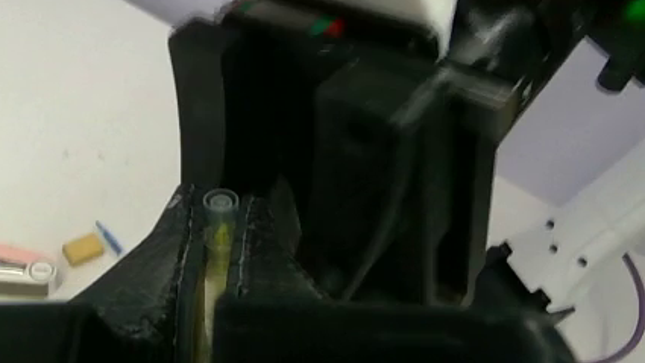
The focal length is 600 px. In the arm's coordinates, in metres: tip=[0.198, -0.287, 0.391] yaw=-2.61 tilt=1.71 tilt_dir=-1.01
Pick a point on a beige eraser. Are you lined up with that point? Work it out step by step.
Beige eraser: pixel (84, 249)
Where the gripper would land if lowered vertically: below the image
Error right in the image ≈ -0.062 m
Error up in the image ≈ 0.242 m
Image right, in the arm's axes = (cos(yaw), sin(yaw)) = (cos(-2.61), sin(-2.61)) = (-0.862, -0.507)
Image up, in the arm's axes = (-sin(yaw), cos(yaw)) = (0.507, -0.862)
Move = error right · image right + error up · image up = -0.062 · (-0.862, -0.507) + 0.242 · (0.507, -0.862) = (0.176, -0.177) m
New position = tip + move = (0.198, -0.287) + (0.176, -0.177) = (0.374, -0.464) m
Distance to move = √(0.176² + (-0.177)²) = 0.250 m
Lined up (within 0.02 m)? 0.250 ≥ 0.02, so no
